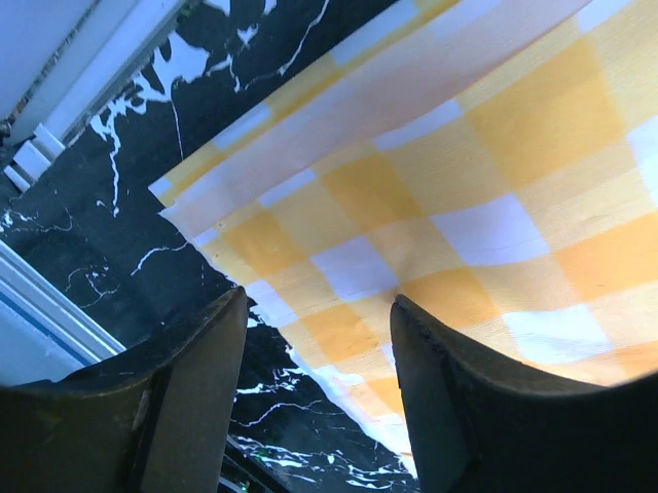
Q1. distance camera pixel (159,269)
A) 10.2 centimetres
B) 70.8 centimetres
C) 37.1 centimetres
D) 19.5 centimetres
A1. D

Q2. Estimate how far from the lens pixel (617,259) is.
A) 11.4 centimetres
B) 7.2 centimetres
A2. A

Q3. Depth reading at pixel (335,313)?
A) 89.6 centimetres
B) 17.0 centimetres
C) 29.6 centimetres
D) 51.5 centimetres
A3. B

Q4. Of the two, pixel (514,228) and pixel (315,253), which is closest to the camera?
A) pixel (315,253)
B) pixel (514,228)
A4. B

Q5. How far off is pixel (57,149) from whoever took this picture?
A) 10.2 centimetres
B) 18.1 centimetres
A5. B

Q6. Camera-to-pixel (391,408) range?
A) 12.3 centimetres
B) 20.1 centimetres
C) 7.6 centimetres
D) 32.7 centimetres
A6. B

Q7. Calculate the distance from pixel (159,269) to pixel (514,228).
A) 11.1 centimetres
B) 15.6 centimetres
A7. B

